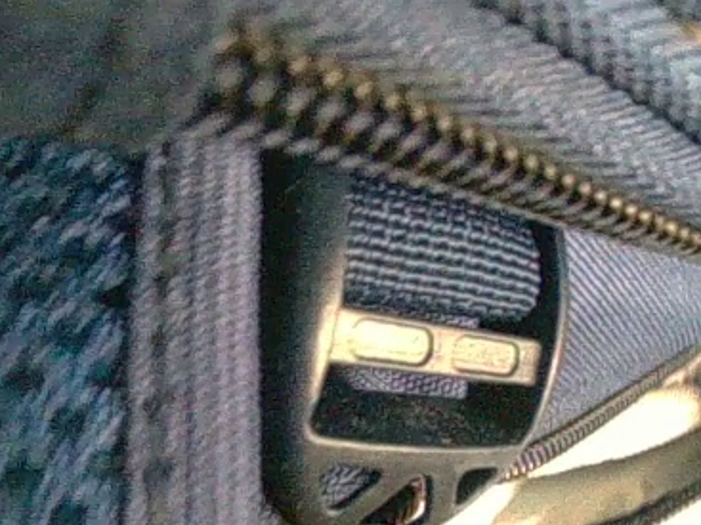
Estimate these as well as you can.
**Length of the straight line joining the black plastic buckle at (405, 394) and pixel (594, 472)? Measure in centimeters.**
9.0 centimetres

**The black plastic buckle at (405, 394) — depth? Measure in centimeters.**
7.4 centimetres

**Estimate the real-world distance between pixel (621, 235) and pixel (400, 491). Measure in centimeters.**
3.7 centimetres

